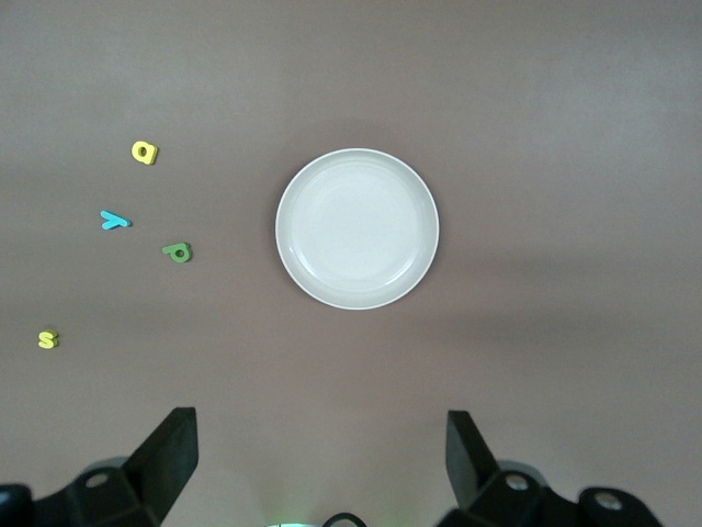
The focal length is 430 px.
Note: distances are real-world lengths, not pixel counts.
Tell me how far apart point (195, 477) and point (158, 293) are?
0.958 feet

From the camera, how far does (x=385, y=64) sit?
0.49 metres

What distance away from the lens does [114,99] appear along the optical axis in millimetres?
502

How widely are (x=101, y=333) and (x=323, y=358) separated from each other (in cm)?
30.6

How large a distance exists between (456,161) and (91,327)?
532 millimetres

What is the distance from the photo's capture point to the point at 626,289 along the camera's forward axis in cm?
55.8

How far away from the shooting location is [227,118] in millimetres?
507

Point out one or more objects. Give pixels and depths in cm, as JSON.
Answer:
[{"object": "beige plate", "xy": [357, 230], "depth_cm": 53.7}]

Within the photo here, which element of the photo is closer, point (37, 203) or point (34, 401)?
point (37, 203)

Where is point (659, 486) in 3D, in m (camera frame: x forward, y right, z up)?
(0.633, 0.460, -0.333)

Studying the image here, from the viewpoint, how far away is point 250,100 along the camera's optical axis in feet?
1.65

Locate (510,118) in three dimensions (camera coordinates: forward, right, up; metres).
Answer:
(0.505, 0.188, 0.176)

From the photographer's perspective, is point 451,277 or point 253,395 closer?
point 451,277

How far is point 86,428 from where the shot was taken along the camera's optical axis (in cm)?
61.6

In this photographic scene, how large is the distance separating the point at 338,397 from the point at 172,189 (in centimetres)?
35.6

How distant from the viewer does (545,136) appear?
0.51 metres

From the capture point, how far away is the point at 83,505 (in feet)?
0.32

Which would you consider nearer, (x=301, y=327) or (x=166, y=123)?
(x=166, y=123)
